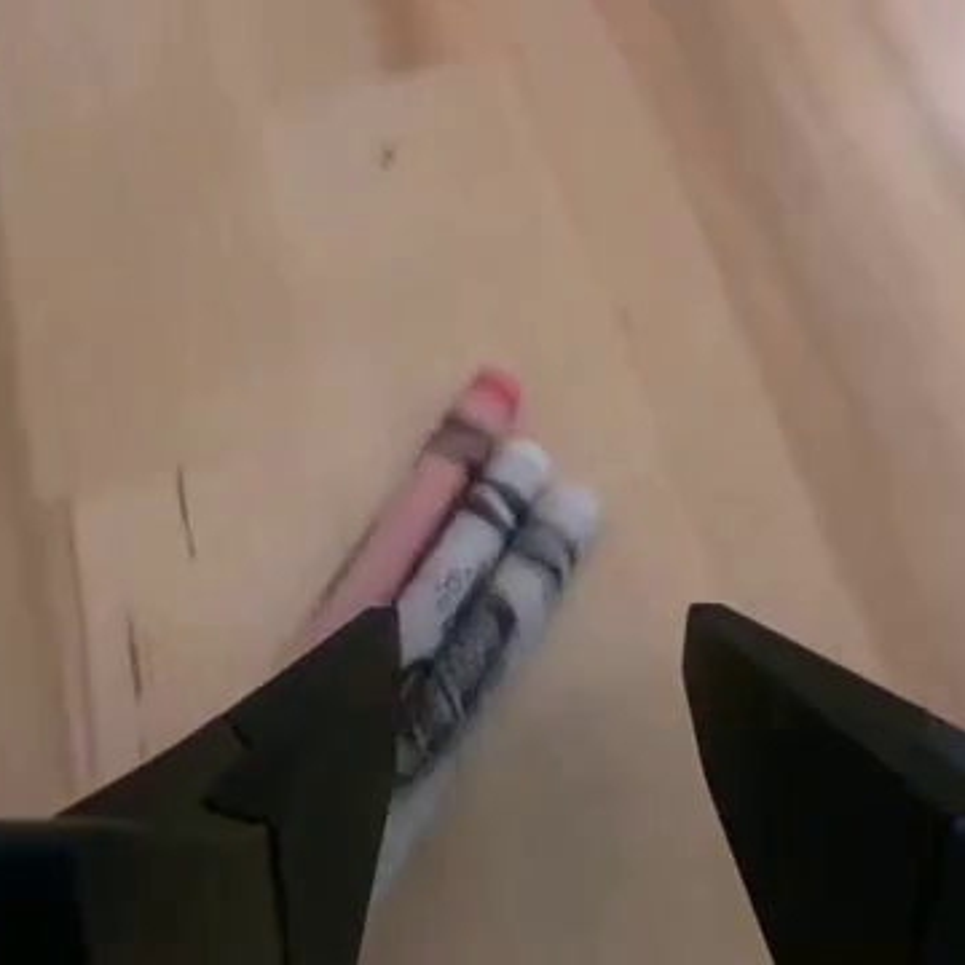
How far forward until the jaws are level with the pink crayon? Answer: ~32 mm
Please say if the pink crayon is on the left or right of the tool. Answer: left
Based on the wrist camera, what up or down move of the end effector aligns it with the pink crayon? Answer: up: 17 mm
